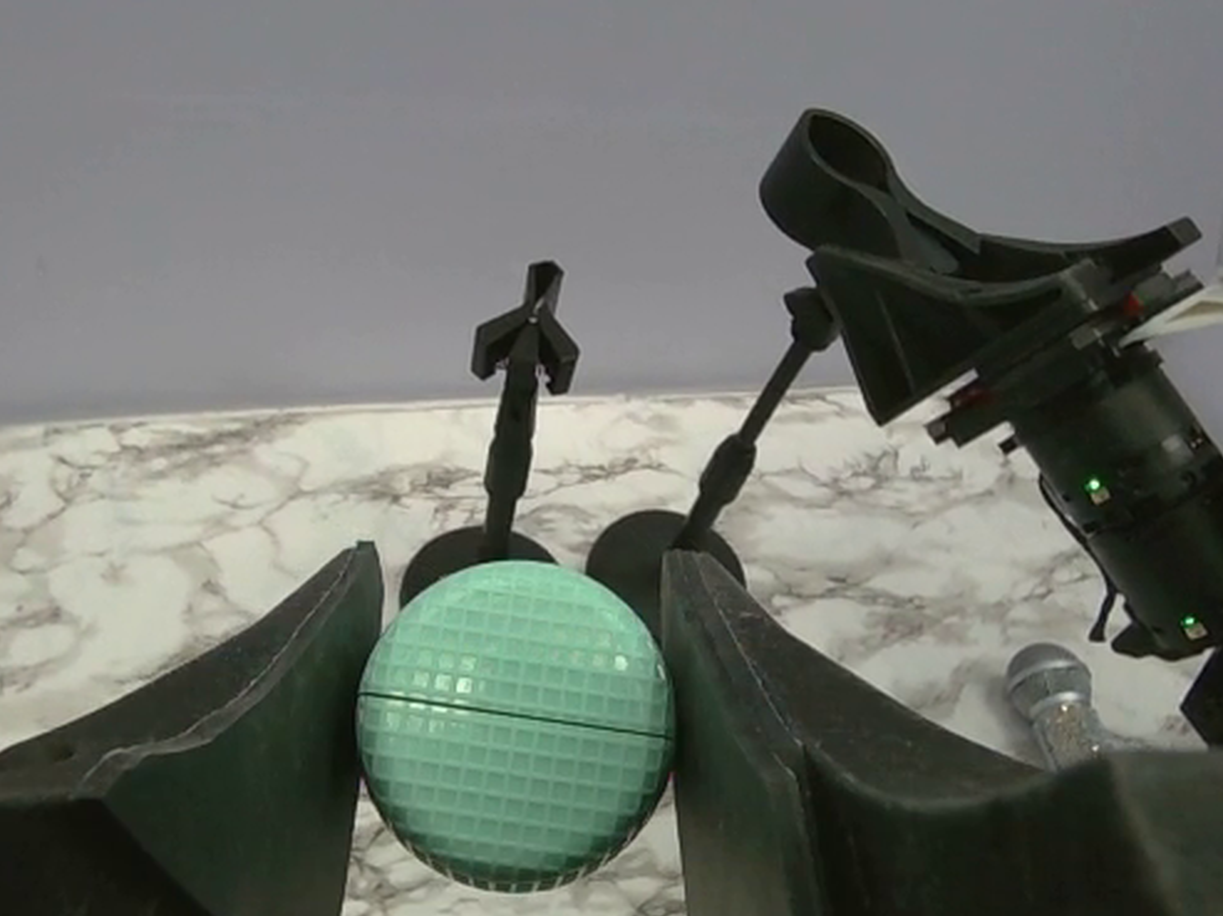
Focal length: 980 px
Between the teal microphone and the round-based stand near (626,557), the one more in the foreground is the teal microphone.
